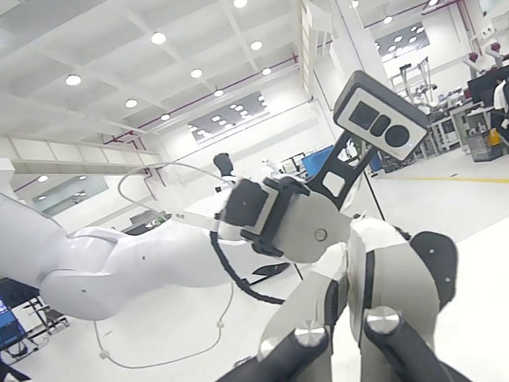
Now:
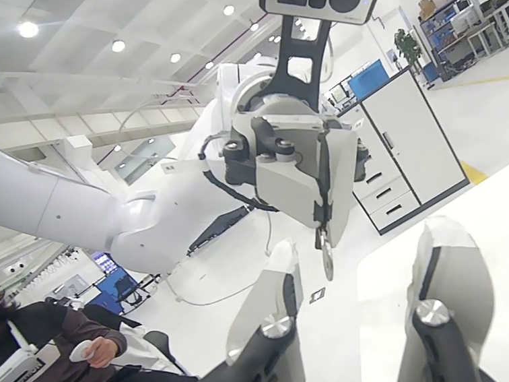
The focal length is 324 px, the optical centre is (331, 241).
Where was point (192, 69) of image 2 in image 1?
[146, 117]
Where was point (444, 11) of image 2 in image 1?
hidden
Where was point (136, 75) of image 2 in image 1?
[86, 110]
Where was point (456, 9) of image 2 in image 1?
hidden
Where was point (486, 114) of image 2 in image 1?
[417, 206]
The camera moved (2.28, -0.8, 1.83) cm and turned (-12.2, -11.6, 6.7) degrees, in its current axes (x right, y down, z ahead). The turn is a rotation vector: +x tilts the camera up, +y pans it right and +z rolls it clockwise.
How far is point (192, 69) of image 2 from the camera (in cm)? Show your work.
In image 1: (146, 117)
Lens distortion: too large to triangulate
Depth ≈ 568.3 cm
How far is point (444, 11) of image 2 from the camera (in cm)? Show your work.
In image 1: hidden, so can't triangulate
Depth ≈ 479.4 cm
